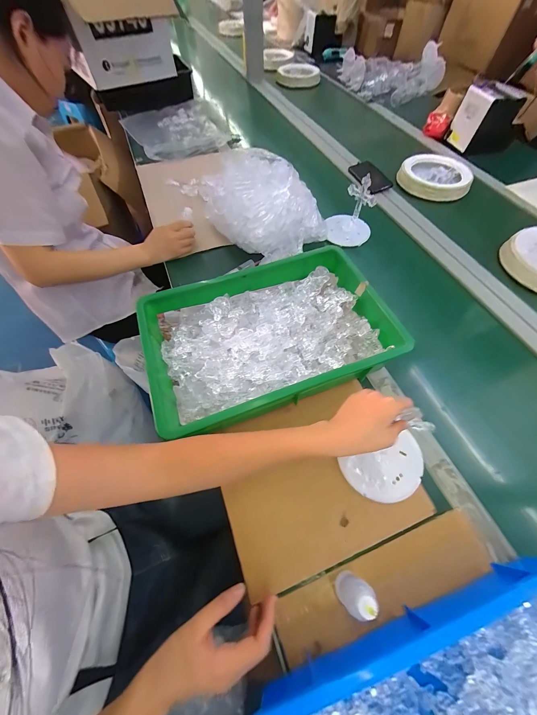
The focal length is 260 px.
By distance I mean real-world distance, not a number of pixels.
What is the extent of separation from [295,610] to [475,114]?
4.437 ft

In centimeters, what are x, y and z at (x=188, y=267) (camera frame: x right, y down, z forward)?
(-21.4, -24.1, 69.0)

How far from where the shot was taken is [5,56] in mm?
498

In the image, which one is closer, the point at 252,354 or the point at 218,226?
the point at 252,354

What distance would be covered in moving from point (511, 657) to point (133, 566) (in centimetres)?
49.0

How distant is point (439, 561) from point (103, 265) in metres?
0.808

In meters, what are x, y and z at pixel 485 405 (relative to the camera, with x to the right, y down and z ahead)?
(0.646, 0.143, 0.769)

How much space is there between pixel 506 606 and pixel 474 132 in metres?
1.217

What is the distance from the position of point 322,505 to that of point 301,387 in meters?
0.176

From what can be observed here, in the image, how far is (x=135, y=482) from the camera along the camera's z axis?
273 mm

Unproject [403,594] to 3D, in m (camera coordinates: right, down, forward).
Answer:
(0.173, 0.304, 0.331)

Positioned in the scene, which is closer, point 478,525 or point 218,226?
point 478,525

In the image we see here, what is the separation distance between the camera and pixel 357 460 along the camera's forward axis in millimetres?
398

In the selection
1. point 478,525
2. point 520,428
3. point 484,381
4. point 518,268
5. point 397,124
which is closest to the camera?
point 478,525

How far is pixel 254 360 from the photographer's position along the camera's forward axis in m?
0.443

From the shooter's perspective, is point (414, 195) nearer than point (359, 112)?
Yes

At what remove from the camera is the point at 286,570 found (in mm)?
331

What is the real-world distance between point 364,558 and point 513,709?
16.0cm

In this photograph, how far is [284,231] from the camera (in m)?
0.578

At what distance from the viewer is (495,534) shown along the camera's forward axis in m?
0.366

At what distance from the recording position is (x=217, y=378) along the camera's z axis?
1.392ft

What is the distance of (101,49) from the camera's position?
34.22 inches

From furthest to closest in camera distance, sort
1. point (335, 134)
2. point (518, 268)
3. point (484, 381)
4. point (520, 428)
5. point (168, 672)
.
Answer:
point (335, 134), point (484, 381), point (520, 428), point (518, 268), point (168, 672)
